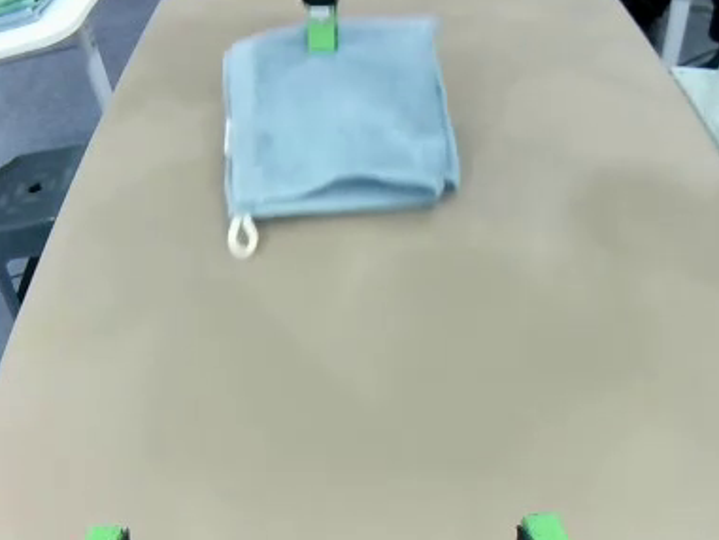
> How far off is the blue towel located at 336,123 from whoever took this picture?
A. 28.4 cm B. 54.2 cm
B.
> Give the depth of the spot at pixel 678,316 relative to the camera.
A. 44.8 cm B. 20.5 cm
A.
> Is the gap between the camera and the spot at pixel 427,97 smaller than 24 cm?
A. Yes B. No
B.
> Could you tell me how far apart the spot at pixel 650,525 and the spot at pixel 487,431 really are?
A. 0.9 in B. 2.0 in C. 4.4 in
C.
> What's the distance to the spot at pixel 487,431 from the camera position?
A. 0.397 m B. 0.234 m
A.
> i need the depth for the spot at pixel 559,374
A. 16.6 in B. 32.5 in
A.
